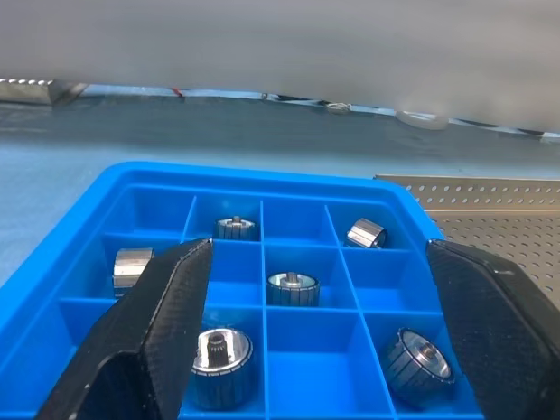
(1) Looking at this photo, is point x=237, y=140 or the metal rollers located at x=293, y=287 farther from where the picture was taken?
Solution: It would be point x=237, y=140.
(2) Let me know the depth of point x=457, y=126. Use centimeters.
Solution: Depth: 67.3 cm.
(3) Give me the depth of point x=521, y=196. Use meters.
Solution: Roughly 0.397 m from the viewpoint.
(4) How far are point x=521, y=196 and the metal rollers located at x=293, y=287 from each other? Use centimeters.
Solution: Estimated: 33.4 cm.
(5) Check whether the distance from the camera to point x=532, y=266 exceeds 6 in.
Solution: Yep.
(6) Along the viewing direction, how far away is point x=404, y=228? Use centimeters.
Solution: Approximately 25.7 cm.
